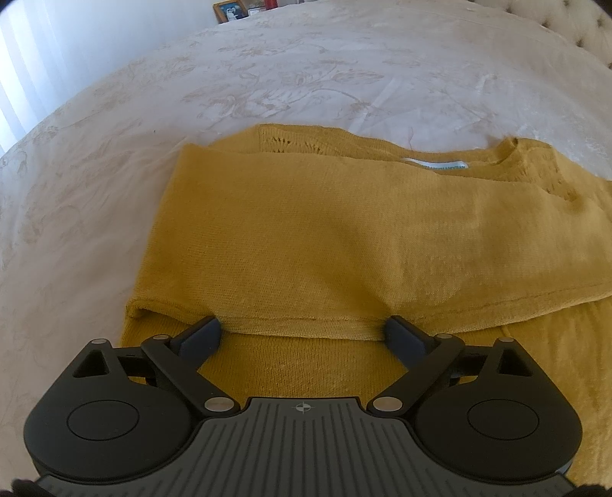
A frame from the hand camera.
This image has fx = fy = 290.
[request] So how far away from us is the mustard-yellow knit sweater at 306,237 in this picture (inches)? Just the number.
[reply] 5.7
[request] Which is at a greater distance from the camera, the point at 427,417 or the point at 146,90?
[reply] point at 146,90
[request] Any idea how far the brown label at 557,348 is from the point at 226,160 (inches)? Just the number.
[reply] no brown label in view
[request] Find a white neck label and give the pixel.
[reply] 436,164
